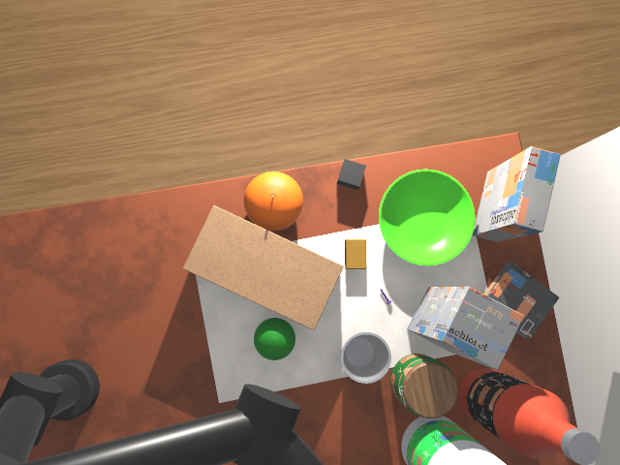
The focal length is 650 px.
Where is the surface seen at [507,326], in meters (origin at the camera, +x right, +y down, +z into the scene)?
(0.215, 0.103, 0.708)

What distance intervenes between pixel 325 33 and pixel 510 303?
3.541 ft

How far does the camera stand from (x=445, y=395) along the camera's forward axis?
0.811m

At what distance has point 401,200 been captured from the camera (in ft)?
3.014

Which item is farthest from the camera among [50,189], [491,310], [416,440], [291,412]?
[50,189]

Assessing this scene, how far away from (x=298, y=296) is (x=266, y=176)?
0.538ft

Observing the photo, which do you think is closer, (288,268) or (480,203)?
(288,268)

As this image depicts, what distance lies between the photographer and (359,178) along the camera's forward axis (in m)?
0.895

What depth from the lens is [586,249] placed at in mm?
1302

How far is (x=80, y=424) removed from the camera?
884mm

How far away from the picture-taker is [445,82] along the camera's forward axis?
1735 mm

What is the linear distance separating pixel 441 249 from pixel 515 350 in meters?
0.178

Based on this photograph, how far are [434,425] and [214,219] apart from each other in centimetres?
39.1

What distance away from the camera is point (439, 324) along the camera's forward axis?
2.466 feet

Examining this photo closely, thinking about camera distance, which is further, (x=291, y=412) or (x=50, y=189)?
(x=50, y=189)

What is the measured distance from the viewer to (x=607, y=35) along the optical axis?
1.762 metres

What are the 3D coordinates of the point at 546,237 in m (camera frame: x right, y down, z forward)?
(0.543, 0.012, 1.485)
